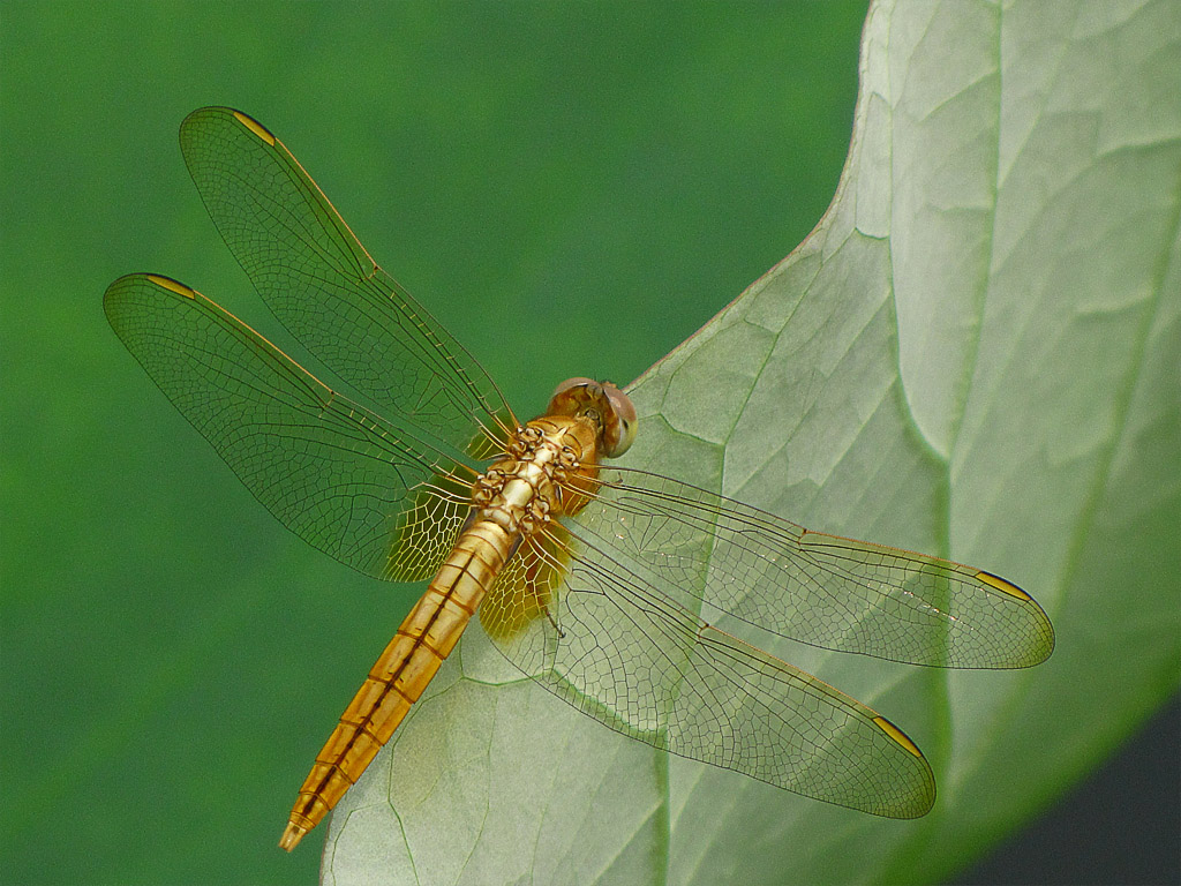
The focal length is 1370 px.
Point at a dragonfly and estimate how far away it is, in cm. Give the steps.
Location: (535, 519)
Endpoints: (125, 278), (932, 781)
Size in pixels = √((932 - 125)² + (781 - 278)²) = 951 px
Physical size ≈ 6.1 cm
Depth = focal length × physical size / size in pixels = 1370 × 6.1 / 951 = 8.8 cm
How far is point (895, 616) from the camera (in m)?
0.08
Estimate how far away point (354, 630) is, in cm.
9.6
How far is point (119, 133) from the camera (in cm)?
9.4
